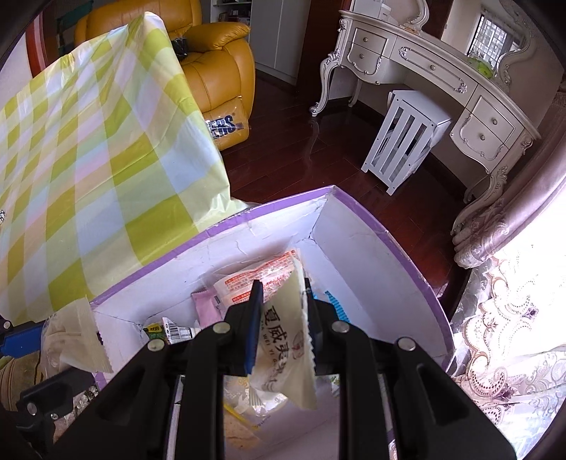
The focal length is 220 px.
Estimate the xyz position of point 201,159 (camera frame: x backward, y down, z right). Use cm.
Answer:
(-17.9, -6.6, -7.3)

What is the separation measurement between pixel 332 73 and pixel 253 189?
94.6 cm

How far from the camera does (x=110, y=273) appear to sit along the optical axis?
0.443ft

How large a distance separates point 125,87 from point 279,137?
3.482 feet

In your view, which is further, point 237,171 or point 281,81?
point 281,81

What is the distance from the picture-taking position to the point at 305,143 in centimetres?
117.7

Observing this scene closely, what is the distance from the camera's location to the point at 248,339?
0.076m

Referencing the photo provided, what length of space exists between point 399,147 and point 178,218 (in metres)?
0.999

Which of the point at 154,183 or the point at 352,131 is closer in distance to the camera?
the point at 154,183

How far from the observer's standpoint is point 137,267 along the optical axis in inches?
5.82

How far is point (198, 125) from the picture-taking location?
173mm

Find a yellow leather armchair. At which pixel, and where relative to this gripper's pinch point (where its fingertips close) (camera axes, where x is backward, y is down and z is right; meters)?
[219,70], offset (-0.587, -0.734, -0.267)

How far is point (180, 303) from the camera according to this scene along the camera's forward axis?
0.831 feet

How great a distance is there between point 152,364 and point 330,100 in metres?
1.695

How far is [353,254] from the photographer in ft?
0.866

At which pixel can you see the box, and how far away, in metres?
(386, 233), 0.210 metres

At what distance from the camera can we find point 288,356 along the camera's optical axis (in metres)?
0.076

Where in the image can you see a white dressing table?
(442,70)

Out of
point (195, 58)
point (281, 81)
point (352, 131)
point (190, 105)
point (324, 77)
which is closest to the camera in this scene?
point (190, 105)

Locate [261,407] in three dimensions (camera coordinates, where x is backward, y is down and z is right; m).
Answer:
(-0.175, 0.184, -0.022)
